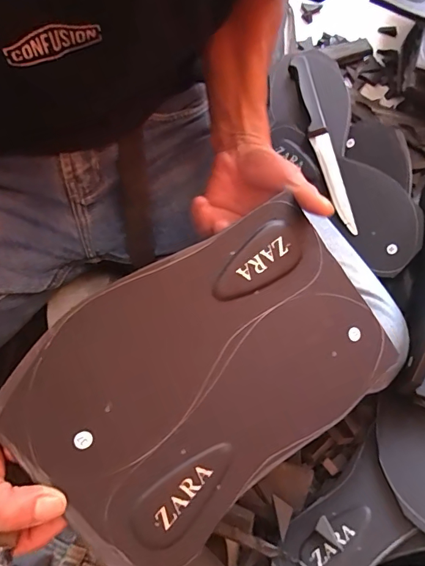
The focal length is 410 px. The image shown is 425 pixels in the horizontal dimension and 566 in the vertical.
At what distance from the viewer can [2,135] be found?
482 millimetres

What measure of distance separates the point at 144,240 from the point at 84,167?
0.088 metres

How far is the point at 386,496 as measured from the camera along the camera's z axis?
0.390 metres

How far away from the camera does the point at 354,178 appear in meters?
0.495

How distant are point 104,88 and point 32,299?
0.253 m

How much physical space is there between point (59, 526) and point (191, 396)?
0.116 m

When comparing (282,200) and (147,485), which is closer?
(147,485)

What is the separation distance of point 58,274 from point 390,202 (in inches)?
14.87

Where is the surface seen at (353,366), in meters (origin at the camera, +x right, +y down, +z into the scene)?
(0.114, 0.067, 0.329)

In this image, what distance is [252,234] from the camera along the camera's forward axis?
31.0 cm

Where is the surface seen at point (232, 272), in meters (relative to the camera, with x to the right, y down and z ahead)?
(0.015, -0.007, 0.303)

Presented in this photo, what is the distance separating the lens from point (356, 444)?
0.431 metres

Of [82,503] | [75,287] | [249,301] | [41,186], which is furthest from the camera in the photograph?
[75,287]

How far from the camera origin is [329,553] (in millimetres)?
378

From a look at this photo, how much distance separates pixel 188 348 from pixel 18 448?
11.8cm

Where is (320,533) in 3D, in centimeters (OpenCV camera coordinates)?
(10.2, 23.6, 38.7)

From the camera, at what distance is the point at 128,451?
0.894 ft

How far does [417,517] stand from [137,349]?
295 mm

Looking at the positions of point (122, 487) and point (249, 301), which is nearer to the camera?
point (122, 487)

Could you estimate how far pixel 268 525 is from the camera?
0.423 metres

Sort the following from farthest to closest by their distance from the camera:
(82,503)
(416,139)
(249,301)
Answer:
(416,139) > (249,301) > (82,503)

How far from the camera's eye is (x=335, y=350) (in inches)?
12.86

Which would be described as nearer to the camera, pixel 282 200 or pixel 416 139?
pixel 282 200
